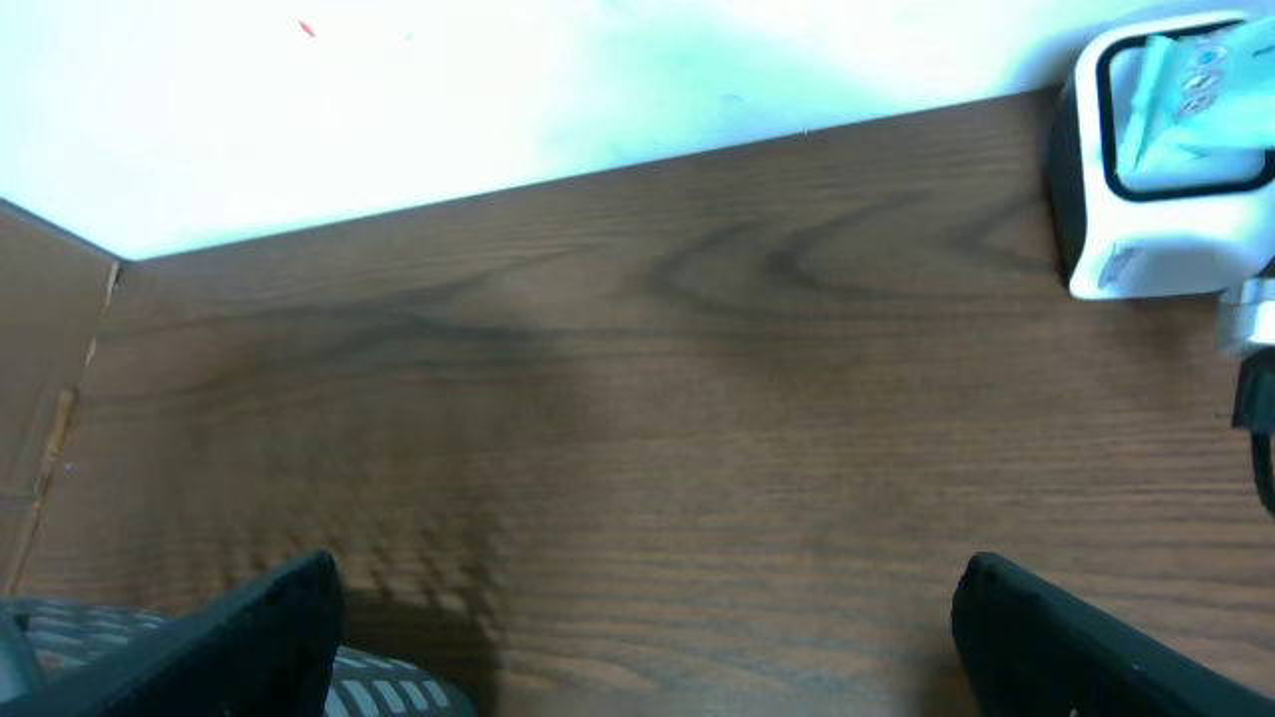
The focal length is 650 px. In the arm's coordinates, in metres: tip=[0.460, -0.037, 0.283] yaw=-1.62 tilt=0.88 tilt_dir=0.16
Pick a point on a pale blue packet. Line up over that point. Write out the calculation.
Pale blue packet: at (1206, 78)
Spot straight below the gripper: (765, 620)
Gap right in the image ≈ 0.229 m
Gap up in the image ≈ 0.240 m
Image right, in the arm's axes = (cos(yaw), sin(yaw)) = (cos(-1.62), sin(-1.62)) = (-0.049, -0.999)
Image up, in the arm's axes = (-sin(yaw), cos(yaw)) = (0.999, -0.049)
Move = gap right × image right + gap up × image up = 0.229 × (-0.049, -0.999) + 0.240 × (0.999, -0.049) = (0.229, -0.241) m
New position = tip + move = (0.460, -0.037) + (0.229, -0.241) = (0.689, -0.278) m
Distance to move = √(0.229² + (-0.241)²) = 0.332 m
Lined up before moving (within 0.02 m)? 0.332 ≥ 0.02, so no
